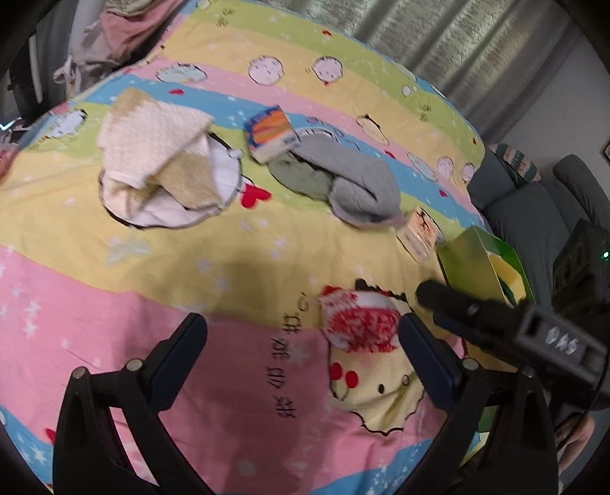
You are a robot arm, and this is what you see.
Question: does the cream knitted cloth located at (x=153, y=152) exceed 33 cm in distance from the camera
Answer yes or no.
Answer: no

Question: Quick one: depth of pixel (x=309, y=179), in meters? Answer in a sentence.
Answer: The depth of pixel (x=309, y=179) is 0.243 m.

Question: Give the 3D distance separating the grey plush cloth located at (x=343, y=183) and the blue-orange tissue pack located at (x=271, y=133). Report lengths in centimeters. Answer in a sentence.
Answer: In the real scene, the grey plush cloth located at (x=343, y=183) and the blue-orange tissue pack located at (x=271, y=133) are separated by 9.4 cm, point to point.

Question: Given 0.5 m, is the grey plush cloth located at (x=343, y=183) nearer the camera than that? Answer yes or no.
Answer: yes

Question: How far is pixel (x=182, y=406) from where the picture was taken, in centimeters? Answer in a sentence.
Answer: Seen from the camera, pixel (x=182, y=406) lies at a depth of 9.8 cm.

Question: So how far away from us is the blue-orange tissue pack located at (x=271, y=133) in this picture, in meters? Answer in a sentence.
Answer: The distance from the camera to the blue-orange tissue pack located at (x=271, y=133) is 0.226 m.

